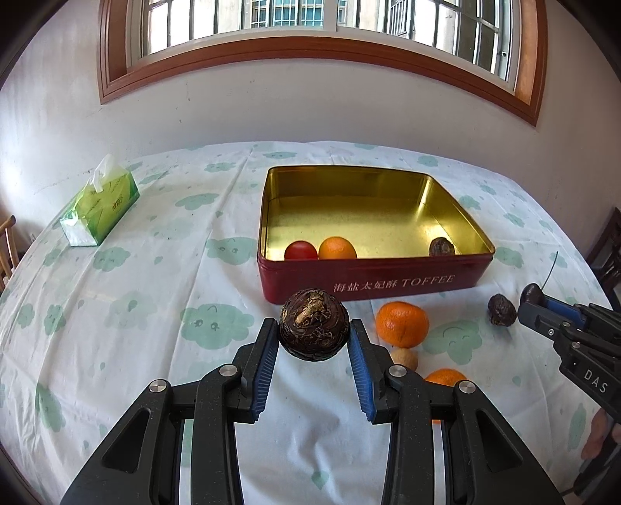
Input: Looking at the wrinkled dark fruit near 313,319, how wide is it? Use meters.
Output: 0.034 meters
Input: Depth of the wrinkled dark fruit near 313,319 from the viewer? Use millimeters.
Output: 108 millimeters
